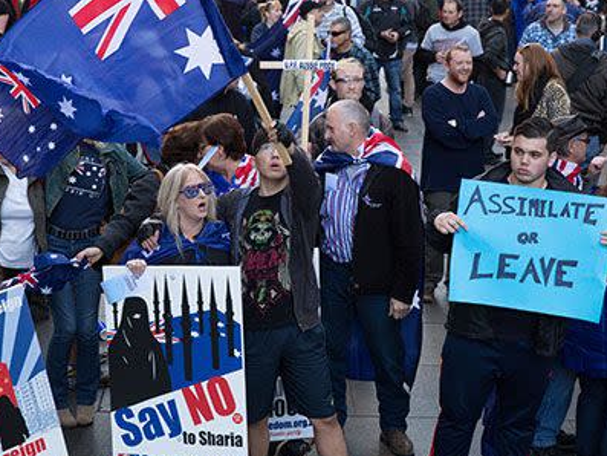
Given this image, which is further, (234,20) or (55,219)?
(234,20)

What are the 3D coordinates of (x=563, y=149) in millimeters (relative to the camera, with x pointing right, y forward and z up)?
(1533, 7517, 464)

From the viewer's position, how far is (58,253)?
6870 millimetres

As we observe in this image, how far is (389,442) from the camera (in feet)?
23.1

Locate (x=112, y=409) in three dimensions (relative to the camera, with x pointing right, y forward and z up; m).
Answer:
(-0.90, 5.97, -0.85)

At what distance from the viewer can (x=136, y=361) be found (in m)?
5.95

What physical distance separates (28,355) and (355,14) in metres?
8.31

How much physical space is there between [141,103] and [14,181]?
1.58 m

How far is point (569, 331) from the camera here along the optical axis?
630 centimetres

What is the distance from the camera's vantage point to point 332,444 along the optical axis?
243 inches

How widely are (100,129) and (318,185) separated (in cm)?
111

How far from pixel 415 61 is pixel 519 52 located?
736cm

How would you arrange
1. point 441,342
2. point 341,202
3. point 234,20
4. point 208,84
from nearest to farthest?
point 208,84 < point 341,202 < point 441,342 < point 234,20

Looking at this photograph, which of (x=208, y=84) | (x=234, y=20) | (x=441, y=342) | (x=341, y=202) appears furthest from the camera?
(x=234, y=20)

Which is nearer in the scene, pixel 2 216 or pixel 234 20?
pixel 2 216

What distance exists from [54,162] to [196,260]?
36.4 inches

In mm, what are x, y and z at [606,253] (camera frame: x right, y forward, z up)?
(1362, 5735, -114)

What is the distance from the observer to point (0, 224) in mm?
6927

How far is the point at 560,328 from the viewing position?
5.81 meters

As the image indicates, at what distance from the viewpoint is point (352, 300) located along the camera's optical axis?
22.4 feet

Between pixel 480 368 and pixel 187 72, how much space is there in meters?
1.88

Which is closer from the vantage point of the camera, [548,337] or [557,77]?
[548,337]

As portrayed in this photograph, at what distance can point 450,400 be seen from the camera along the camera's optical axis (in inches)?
234
